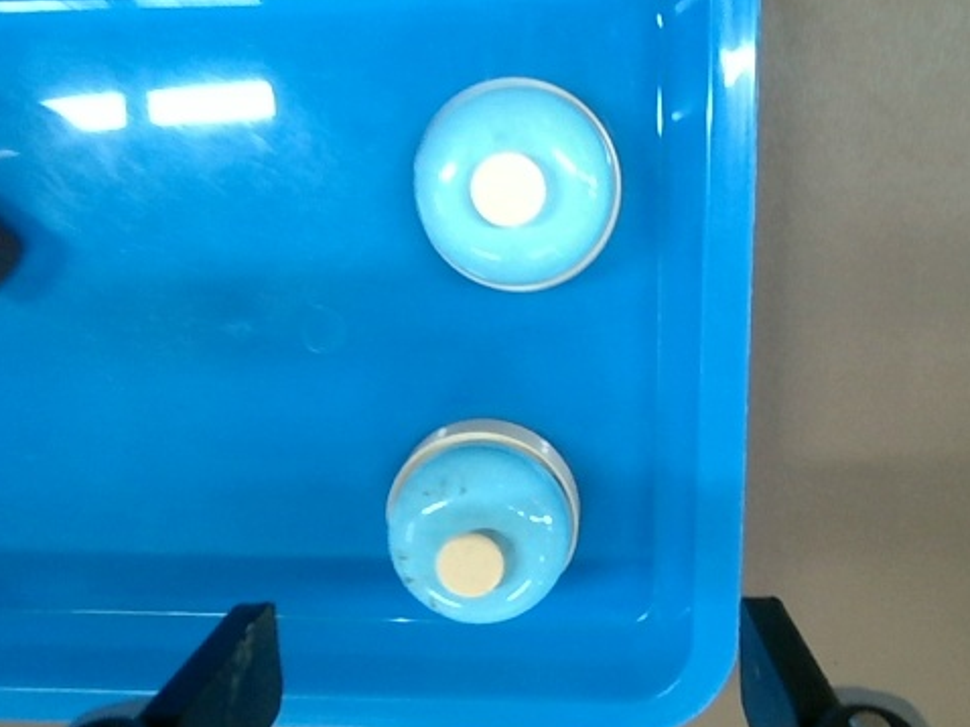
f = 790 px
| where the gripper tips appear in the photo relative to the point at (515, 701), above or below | above |
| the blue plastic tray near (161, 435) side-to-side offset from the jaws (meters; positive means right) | -0.129 |
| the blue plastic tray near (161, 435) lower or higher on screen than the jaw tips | higher |
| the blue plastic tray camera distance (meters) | 0.275 |
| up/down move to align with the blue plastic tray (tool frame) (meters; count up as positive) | +0.009 |
